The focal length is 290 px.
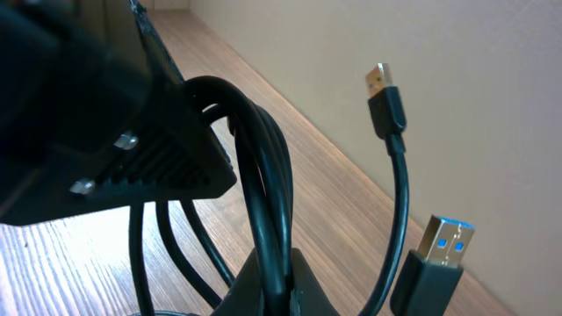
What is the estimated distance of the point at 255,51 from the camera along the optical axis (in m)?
0.752

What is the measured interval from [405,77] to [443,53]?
0.073m

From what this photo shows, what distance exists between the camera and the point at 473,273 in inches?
22.09

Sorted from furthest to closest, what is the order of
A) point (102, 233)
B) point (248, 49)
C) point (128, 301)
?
point (248, 49)
point (102, 233)
point (128, 301)

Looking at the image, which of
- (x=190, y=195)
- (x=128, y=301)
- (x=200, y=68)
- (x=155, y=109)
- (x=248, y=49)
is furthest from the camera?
(x=248, y=49)

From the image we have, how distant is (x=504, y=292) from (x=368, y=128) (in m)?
0.403

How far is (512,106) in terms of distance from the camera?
424 millimetres

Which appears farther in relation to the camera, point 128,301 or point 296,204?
point 296,204

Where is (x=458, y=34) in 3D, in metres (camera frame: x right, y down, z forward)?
(0.280, -0.190, 0.437)

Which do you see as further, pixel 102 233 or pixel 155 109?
pixel 102 233

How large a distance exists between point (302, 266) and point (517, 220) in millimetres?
567

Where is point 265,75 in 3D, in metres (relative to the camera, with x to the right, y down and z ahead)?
(-0.033, -0.221, 0.762)

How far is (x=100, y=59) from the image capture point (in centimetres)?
4.4

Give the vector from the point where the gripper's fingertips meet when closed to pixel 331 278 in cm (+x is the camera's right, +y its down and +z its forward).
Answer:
(8.7, 16.1, 36.4)

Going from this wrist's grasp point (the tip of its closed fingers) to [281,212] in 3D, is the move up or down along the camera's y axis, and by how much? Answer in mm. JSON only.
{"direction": "up", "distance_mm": 18}

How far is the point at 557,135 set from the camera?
402 mm

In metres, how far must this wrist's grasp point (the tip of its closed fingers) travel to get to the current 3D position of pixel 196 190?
0.048

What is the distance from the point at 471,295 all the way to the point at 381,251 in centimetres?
19.0

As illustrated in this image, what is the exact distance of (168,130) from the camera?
0.086 meters

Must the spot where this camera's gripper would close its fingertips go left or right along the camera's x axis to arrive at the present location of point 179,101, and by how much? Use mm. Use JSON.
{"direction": "left", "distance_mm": 27}

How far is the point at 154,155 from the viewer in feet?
0.306

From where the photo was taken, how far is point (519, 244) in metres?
0.486

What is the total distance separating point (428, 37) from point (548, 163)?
0.864 ft

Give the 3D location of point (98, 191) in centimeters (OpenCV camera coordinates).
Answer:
(-5.7, 1.1, 8.9)

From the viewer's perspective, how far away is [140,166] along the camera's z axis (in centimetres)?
9.4

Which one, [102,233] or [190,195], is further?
[102,233]
